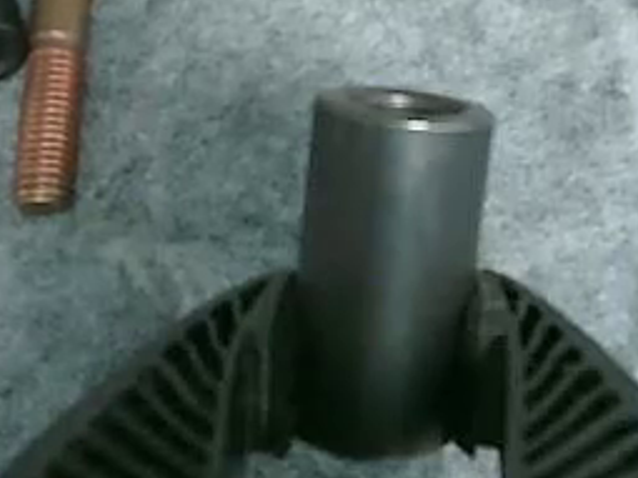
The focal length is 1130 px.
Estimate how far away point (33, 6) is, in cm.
20.0
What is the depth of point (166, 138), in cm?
19.2
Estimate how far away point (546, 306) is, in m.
0.12
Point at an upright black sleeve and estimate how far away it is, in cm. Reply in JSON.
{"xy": [396, 216], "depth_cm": 11.2}
